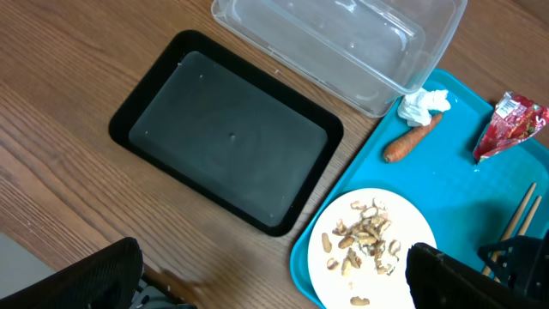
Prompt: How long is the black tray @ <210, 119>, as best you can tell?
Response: roughly 0.274 m

